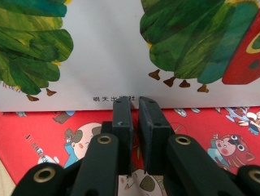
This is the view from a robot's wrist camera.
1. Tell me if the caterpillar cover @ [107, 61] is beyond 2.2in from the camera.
yes
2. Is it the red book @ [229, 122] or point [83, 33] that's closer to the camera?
point [83, 33]
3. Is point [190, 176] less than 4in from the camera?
yes
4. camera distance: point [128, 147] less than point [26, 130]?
yes
